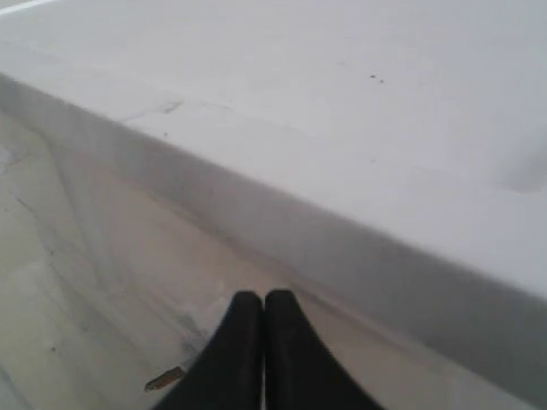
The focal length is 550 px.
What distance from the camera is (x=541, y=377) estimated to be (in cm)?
7.1

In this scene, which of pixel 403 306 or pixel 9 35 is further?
pixel 9 35

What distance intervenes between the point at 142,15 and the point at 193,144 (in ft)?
0.48

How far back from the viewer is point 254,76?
0.16 metres

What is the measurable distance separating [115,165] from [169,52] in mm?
65

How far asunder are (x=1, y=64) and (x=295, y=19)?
0.10 metres

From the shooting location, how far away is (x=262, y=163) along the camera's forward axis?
0.334ft

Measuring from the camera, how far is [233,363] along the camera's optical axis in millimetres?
86

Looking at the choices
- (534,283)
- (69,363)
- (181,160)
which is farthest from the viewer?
(69,363)

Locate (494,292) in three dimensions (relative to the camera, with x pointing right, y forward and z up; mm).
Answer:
(28, 70, -11)

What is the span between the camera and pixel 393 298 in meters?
0.08

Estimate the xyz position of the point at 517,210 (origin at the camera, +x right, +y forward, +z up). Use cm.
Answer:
(3.5, 8.0, -0.1)

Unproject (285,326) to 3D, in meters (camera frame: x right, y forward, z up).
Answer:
(0.002, 0.098, -0.021)

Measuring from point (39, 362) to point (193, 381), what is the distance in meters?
0.36

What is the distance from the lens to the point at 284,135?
0.11 meters

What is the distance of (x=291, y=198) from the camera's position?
9.3 cm

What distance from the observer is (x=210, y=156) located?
0.11 metres

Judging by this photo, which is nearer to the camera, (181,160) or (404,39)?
(181,160)

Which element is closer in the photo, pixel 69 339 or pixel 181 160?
pixel 181 160

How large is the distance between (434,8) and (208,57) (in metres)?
0.08

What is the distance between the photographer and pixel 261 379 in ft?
0.31

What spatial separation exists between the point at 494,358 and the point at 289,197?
0.127 ft

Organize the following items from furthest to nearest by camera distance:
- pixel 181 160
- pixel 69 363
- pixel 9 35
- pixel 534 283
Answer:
1. pixel 69 363
2. pixel 9 35
3. pixel 181 160
4. pixel 534 283
